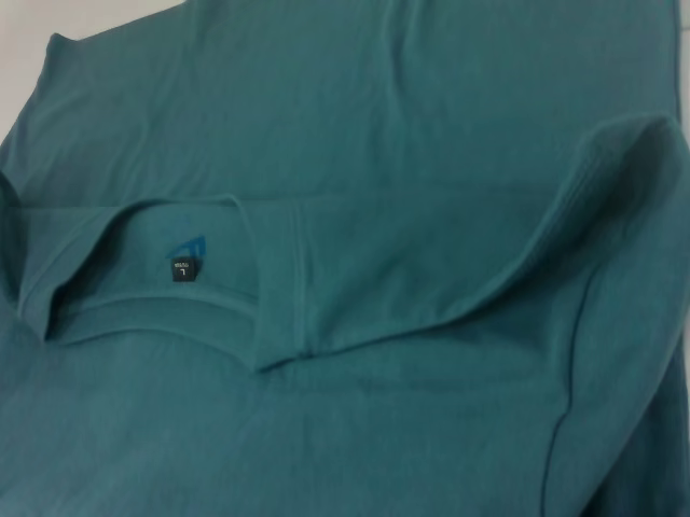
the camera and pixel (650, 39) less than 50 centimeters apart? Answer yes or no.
Yes.

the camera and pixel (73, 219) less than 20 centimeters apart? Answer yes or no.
No.

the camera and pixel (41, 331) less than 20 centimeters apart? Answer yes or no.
No.

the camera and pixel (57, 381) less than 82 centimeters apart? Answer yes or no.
Yes.

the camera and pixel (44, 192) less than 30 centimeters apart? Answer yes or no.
No.

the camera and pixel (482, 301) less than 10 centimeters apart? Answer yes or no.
No.

